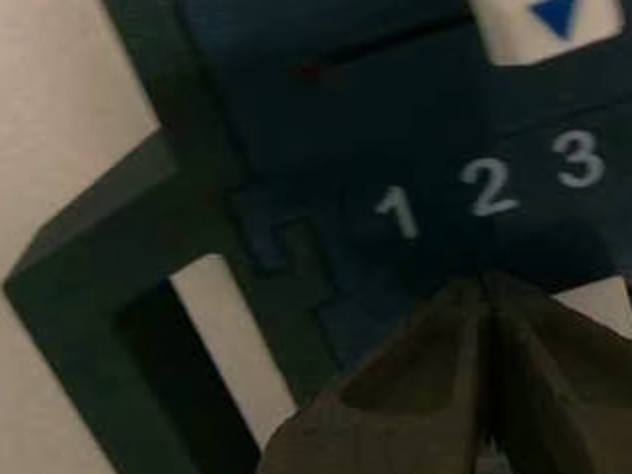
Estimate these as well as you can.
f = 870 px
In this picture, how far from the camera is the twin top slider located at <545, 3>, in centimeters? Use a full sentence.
From where the picture was taken, the twin top slider located at <545, 3> is about 10.6 centimeters away.
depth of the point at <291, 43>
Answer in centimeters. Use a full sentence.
The range from the camera to the point at <291, 43> is 12.6 centimeters.
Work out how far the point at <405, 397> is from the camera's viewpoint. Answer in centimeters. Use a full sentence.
Measured from the camera, the point at <405, 397> is 9.3 centimeters away.
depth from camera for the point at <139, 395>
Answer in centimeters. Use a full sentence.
Relative to the camera, the point at <139, 395> sits at a depth of 16.0 centimeters.
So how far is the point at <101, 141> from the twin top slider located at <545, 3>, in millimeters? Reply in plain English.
Straight-line distance, the point at <101, 141> to the twin top slider located at <545, 3>: 152 millimeters.
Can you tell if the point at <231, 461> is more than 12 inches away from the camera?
no
